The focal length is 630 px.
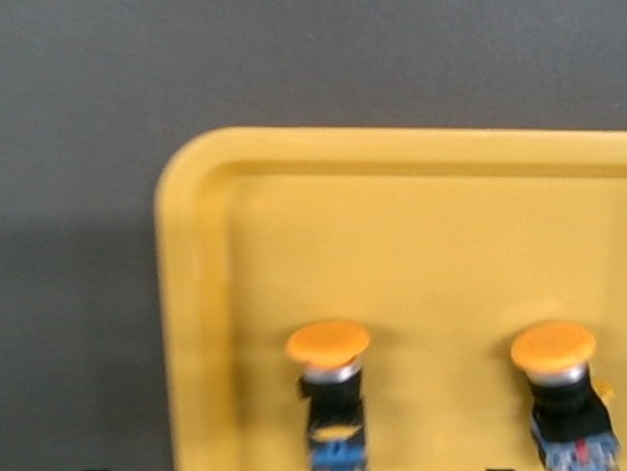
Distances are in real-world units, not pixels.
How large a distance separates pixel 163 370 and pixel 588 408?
0.214m

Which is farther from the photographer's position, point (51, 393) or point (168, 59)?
point (51, 393)

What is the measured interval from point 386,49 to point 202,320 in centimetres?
15.1

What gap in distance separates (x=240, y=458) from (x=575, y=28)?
27.1cm

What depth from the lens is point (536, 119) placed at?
0.292m

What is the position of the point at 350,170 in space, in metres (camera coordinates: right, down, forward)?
(0.017, -0.030, 0.291)

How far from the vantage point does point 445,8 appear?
28.4cm

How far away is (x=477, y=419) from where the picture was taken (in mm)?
327

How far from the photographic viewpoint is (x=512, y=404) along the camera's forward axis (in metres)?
0.324

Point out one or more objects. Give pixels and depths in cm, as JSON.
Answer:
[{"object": "tray", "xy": [455, 235], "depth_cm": 30.5}]

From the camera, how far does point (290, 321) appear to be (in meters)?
0.319

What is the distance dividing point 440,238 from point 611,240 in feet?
0.272

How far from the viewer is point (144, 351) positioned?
0.329 meters

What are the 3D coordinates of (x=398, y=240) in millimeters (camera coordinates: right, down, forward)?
(41, 3, 307)

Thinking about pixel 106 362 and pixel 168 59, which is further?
pixel 106 362

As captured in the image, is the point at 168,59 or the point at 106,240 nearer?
the point at 168,59

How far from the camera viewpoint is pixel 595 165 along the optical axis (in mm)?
273

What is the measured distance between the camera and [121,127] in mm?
303
